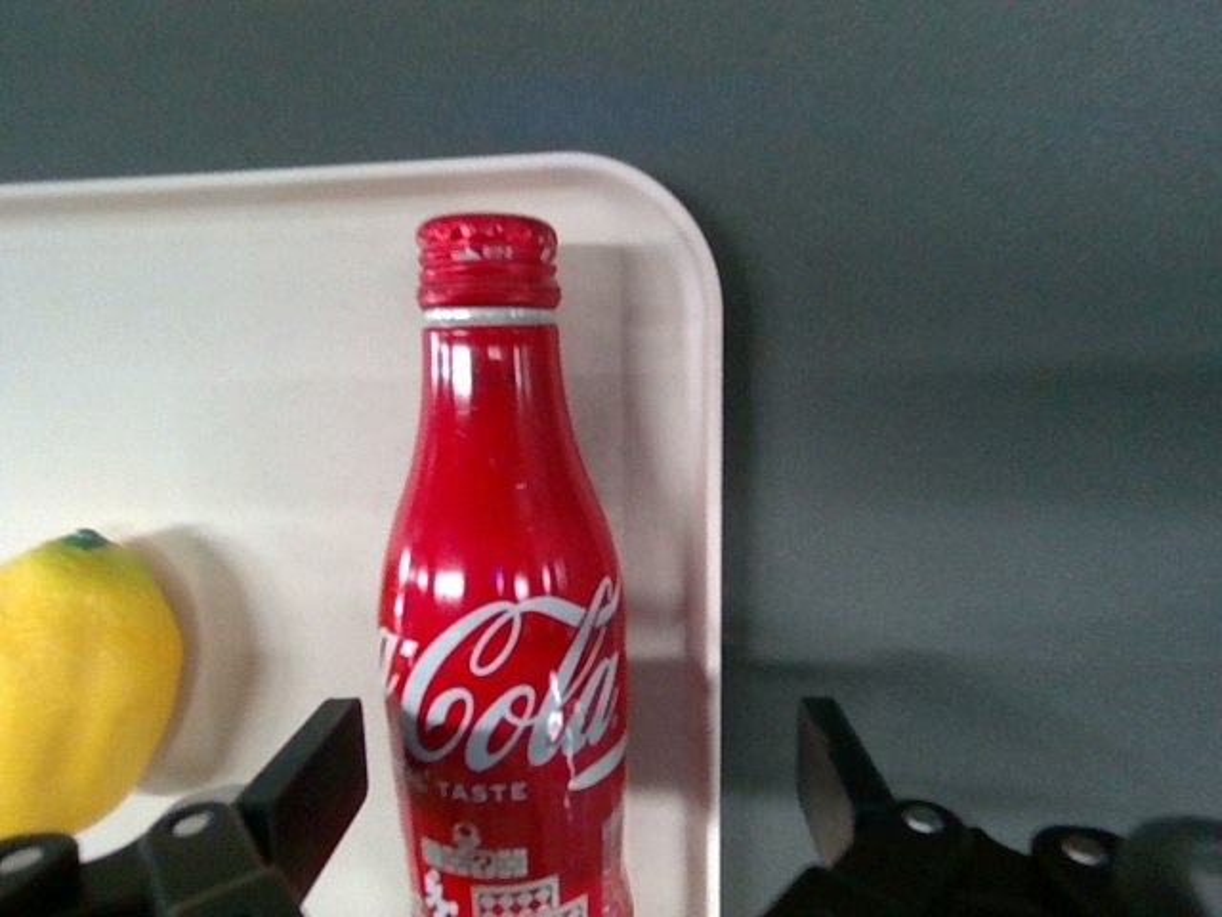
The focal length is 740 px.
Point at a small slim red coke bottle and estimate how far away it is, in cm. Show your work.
Position in the image: (505, 575)
Edge pixels: (385, 569), (618, 563)
Size in pixels = √((618 - 385)² + (569 - 563)²) = 233 px
True size ≈ 4.6 cm
Depth = focal length × true size / size in pixels = 740 × 4.6 / 233 = 14.6 cm
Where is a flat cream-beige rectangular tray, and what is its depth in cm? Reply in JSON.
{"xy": [247, 325], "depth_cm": 19.3}
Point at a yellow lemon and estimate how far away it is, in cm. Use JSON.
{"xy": [75, 669], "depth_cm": 16.8}
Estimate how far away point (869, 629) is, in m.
0.181
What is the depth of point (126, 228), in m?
0.194
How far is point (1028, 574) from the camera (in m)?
0.174
